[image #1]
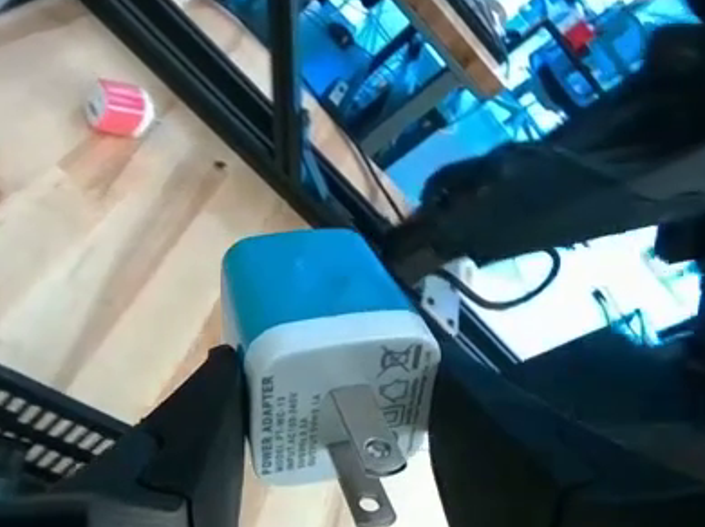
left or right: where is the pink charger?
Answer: Left
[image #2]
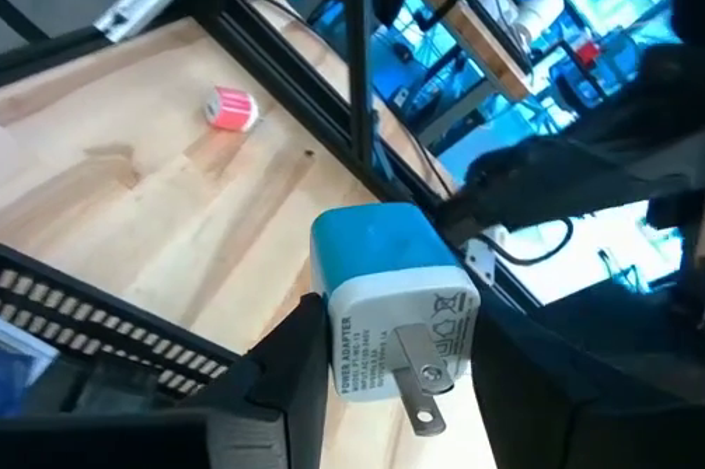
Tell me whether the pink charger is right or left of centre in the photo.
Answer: Left
